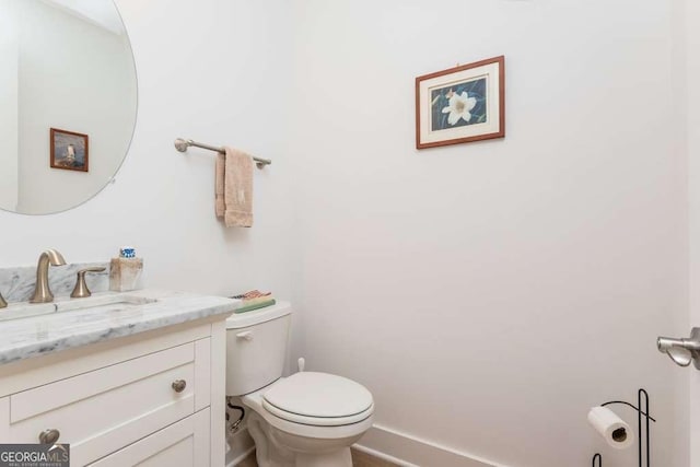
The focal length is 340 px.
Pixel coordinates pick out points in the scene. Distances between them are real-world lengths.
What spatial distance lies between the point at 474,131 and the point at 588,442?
1.26m

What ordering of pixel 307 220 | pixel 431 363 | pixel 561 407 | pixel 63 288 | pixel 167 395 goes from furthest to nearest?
pixel 307 220 > pixel 431 363 > pixel 561 407 > pixel 63 288 > pixel 167 395

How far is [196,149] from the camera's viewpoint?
1.45 m

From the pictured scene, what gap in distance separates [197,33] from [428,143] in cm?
112

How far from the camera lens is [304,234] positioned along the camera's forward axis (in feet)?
6.40

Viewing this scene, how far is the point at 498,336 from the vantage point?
4.62ft

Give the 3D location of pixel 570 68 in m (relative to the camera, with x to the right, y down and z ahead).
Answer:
(0.83, -0.62, 1.28)

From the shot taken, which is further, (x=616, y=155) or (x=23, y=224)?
(x=616, y=155)

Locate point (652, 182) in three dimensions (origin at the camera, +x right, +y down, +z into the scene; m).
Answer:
(1.03, -0.18, 1.16)

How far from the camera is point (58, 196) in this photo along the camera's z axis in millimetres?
1073

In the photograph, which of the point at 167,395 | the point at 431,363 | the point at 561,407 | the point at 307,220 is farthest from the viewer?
the point at 307,220

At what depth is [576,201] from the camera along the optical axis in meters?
1.27

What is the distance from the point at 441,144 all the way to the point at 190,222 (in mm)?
1143

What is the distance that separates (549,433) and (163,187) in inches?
70.1

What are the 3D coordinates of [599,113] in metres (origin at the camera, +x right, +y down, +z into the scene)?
(0.91, -0.44, 1.23)

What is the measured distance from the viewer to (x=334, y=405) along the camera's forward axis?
4.09 feet

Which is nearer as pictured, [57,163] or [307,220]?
[57,163]

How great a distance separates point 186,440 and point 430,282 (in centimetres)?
109

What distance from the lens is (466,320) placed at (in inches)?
58.1

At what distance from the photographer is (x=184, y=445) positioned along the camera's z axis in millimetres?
910

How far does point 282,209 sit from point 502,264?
1164 millimetres

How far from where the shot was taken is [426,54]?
5.15 ft
